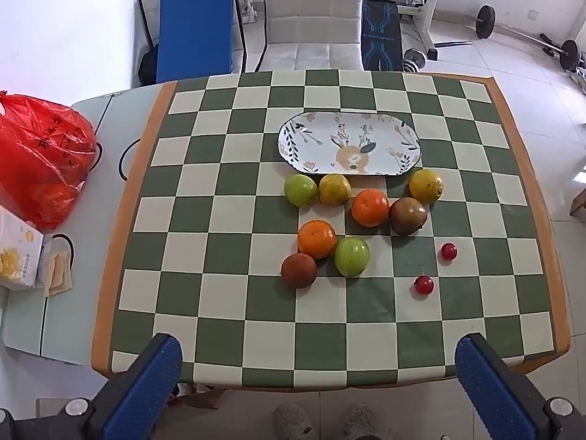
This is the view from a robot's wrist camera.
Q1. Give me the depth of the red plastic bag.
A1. 46.1 centimetres

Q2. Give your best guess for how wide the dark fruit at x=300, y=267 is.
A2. 5.4 centimetres

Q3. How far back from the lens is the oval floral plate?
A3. 63.4 centimetres

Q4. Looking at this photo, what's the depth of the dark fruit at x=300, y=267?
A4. 49.3 centimetres

